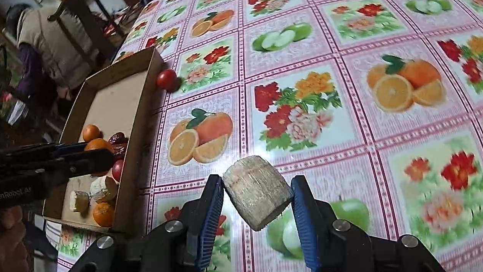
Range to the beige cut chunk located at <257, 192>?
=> 4.2 inches.
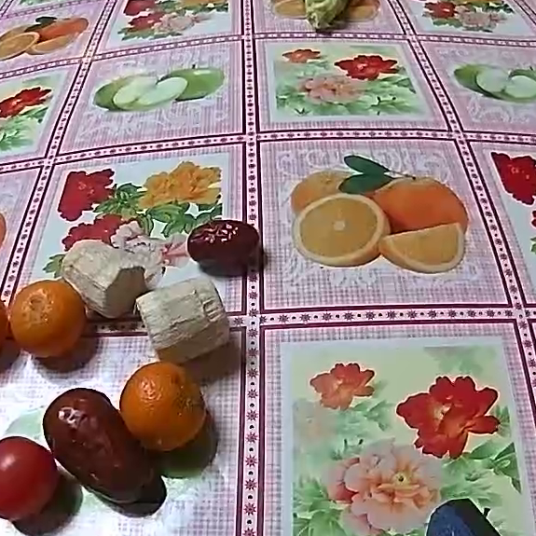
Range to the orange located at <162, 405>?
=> 8.1 inches.
